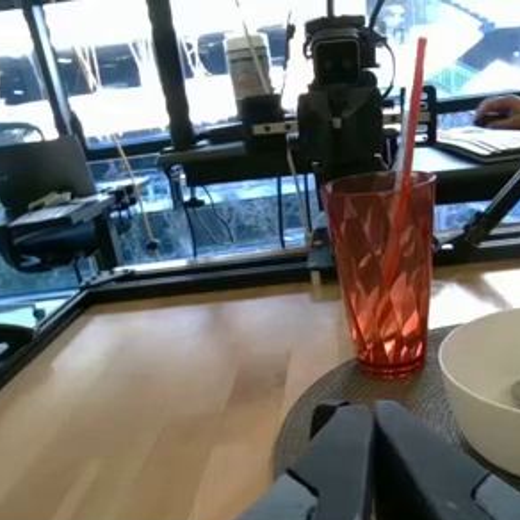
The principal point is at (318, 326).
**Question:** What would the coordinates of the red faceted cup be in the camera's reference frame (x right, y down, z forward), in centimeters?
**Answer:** (5.3, -3.4, 44.6)

